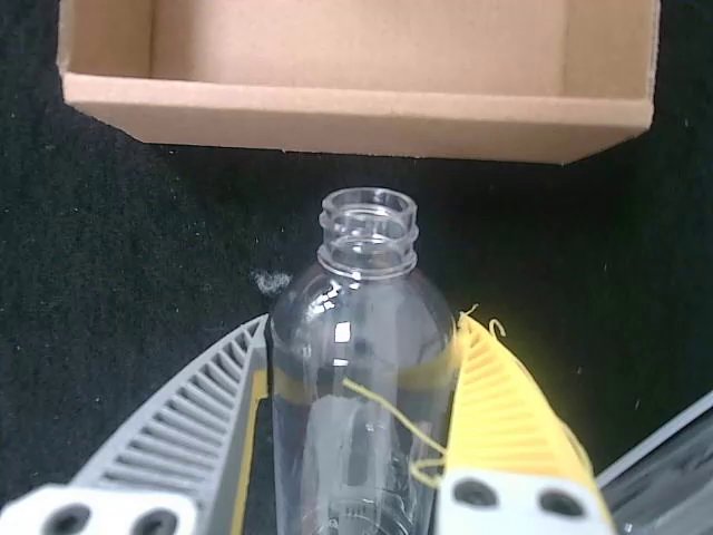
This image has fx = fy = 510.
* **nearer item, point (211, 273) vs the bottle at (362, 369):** The bottle at (362, 369).
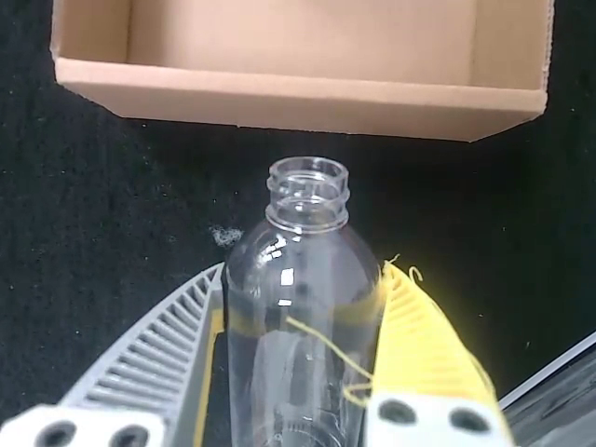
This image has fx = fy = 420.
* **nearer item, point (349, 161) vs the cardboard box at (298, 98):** The cardboard box at (298, 98).
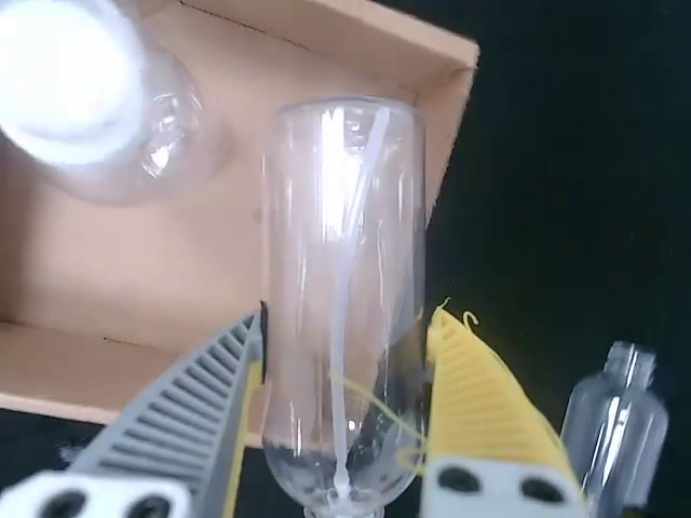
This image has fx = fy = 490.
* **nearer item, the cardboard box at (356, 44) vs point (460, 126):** The cardboard box at (356, 44).
